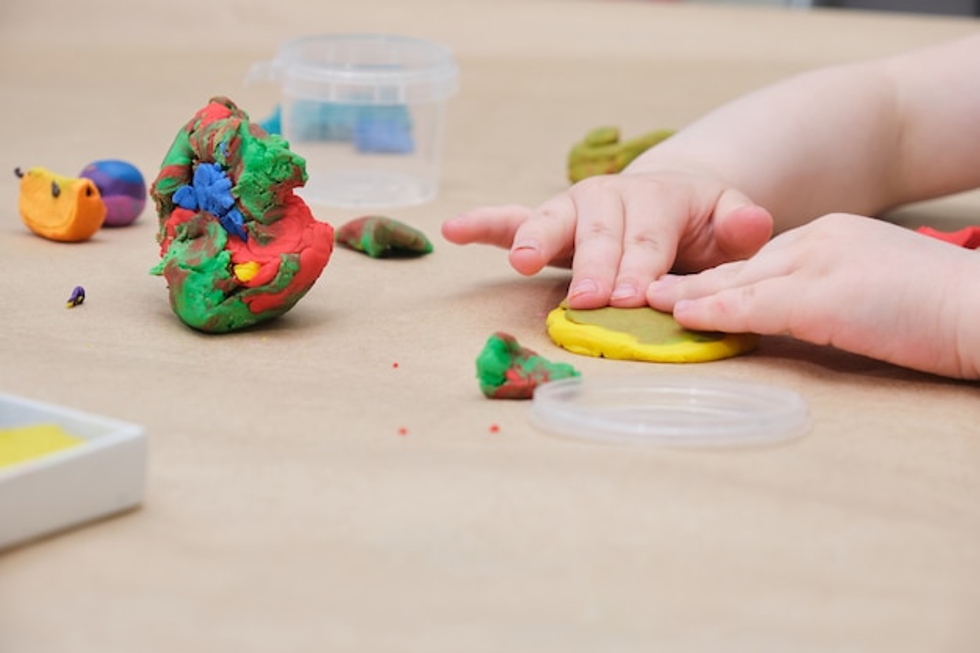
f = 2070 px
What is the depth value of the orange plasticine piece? 32.5 in
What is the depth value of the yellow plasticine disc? 27.9 in
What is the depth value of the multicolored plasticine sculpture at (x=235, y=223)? 28.0 in
